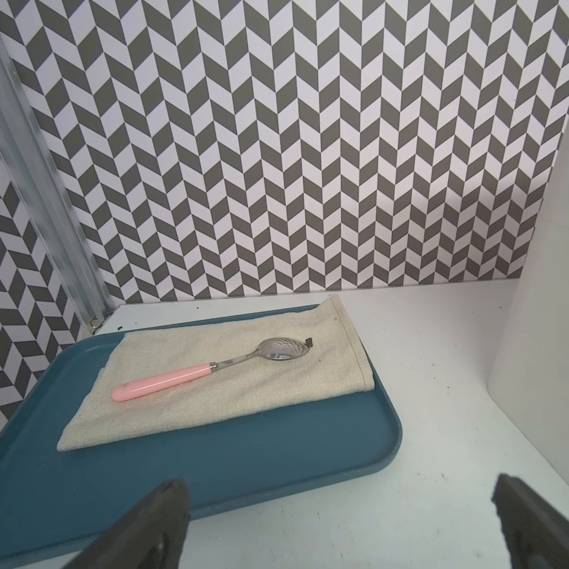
Measure the gap from the fingertips to the blue tray at (35, 500).
(a) 0.362 m
(b) 0.184 m
(c) 0.131 m
(d) 0.258 m
d

